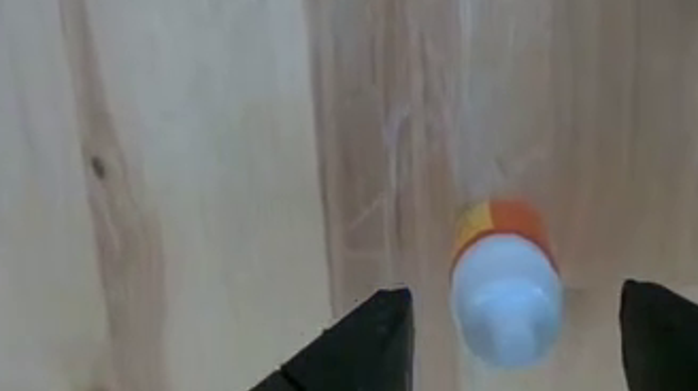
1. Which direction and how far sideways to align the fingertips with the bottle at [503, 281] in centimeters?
left by 0.2 cm
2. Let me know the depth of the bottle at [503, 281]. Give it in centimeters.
approx. 10.2 cm
